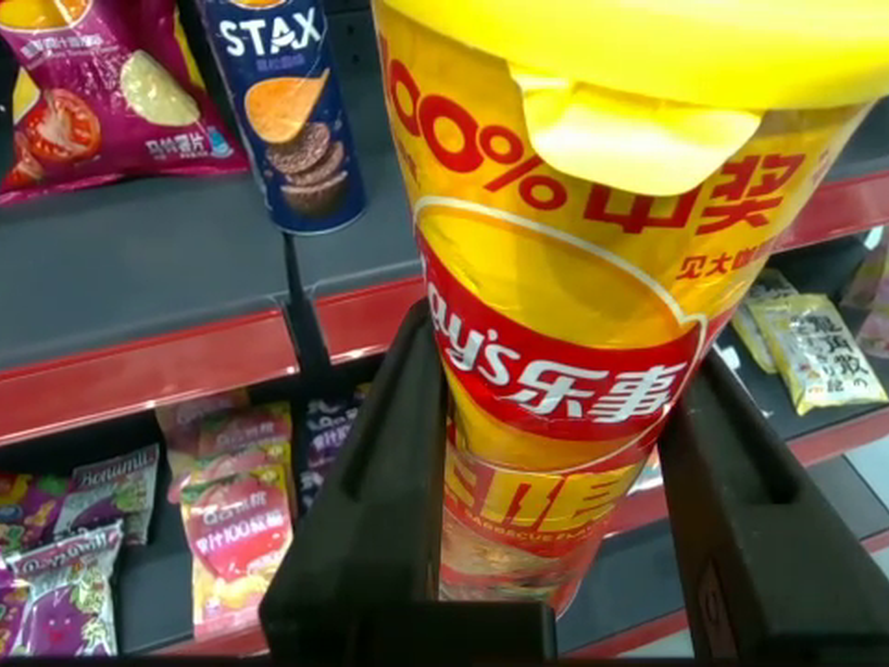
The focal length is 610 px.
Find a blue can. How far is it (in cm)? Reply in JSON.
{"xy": [269, 45], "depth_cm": 30.7}
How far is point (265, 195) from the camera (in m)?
0.38
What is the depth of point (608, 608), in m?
1.02
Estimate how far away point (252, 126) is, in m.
0.34
